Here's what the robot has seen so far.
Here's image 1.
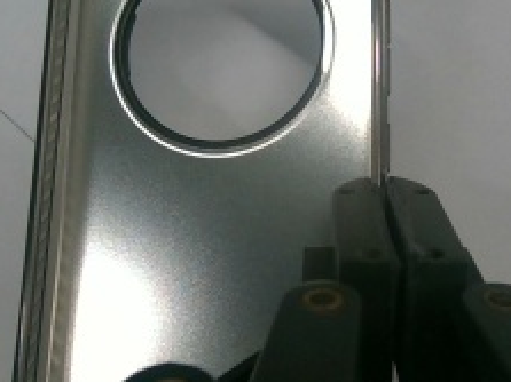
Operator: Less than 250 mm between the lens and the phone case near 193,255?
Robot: Yes
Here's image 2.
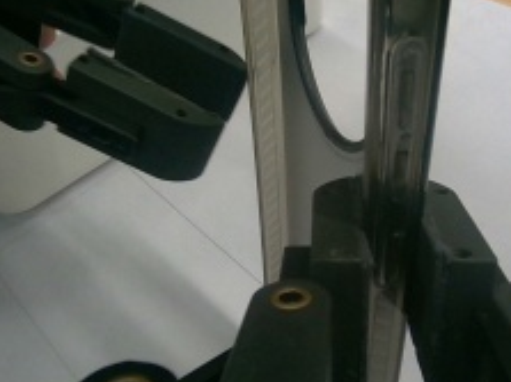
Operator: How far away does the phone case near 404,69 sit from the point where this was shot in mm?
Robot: 72 mm
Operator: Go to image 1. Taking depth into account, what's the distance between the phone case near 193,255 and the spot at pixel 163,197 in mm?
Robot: 14 mm
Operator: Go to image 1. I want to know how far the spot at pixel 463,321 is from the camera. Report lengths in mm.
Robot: 66 mm
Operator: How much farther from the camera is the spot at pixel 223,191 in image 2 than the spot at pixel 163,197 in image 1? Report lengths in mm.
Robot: 198 mm
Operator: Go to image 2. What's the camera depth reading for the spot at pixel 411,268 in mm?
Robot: 88 mm
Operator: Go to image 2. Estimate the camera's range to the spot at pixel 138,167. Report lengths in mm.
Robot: 147 mm
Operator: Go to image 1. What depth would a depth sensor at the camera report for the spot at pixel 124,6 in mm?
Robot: 119 mm
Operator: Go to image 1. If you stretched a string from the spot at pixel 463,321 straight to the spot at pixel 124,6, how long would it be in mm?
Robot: 99 mm
